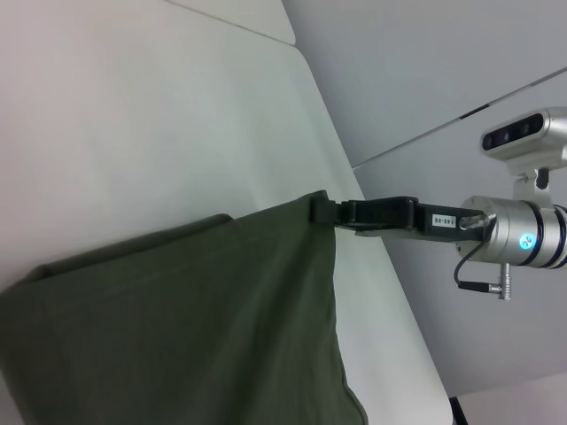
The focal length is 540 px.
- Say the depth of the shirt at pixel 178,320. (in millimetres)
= 349
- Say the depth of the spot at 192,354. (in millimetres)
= 348
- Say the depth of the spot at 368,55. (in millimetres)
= 794
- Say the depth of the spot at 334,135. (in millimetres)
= 794
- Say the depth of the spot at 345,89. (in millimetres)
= 817
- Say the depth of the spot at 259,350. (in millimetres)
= 400
